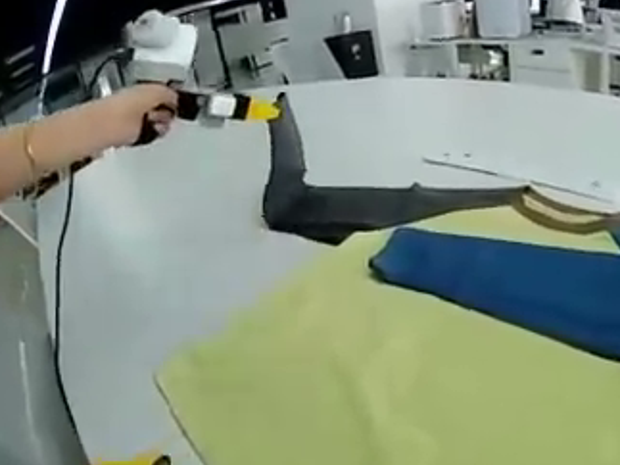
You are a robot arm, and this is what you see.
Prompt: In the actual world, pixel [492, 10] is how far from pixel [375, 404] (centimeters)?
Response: Around 242.4 cm, point to point.

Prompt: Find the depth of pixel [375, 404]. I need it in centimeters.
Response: The depth is 24.9 cm.

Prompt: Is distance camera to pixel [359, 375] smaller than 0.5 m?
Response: Yes.

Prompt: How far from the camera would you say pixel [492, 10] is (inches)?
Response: 76.5 in or so.

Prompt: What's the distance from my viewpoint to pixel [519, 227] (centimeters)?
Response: I'd say 37.2 cm.

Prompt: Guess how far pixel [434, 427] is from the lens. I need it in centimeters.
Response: Pixel [434, 427] sits about 22.0 cm away.

